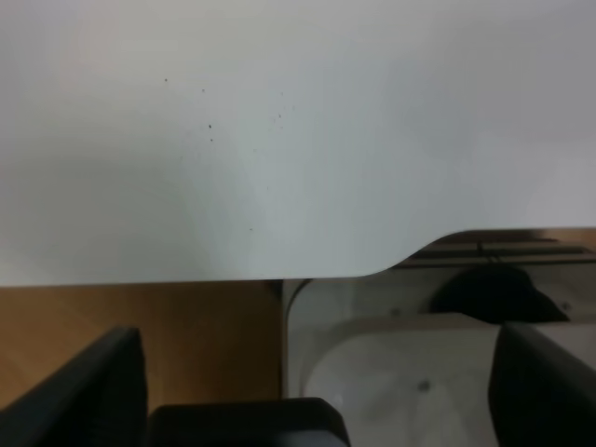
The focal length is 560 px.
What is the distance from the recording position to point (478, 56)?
0.862 ft

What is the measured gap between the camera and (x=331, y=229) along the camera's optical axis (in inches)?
11.07

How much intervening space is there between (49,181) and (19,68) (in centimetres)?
5.2

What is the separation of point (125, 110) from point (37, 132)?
4.2 cm

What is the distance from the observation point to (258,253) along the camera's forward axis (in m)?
0.283

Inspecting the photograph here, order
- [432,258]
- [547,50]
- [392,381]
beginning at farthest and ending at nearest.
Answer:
[432,258]
[392,381]
[547,50]

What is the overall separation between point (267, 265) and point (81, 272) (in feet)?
0.302

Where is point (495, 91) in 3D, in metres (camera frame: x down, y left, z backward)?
(-0.060, -0.093, -0.267)

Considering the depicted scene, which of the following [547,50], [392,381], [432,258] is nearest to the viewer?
[547,50]

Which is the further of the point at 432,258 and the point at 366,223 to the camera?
the point at 432,258

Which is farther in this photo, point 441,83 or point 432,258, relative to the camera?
point 432,258

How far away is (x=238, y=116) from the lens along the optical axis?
26.6cm

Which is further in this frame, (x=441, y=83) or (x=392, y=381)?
(x=392, y=381)

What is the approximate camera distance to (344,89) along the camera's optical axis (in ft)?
0.866

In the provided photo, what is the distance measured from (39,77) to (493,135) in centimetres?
21.2

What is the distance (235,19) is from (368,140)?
8.2cm

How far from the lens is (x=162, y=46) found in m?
0.257

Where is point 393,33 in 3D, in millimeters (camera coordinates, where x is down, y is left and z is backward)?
(-85, -44, -259)

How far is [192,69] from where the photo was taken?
0.260 m

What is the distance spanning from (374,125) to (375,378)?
35.3 cm

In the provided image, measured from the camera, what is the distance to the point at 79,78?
26.0 centimetres

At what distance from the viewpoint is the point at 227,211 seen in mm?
277

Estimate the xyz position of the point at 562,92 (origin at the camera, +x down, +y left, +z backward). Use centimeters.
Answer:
(-6.0, -12.4, -26.8)
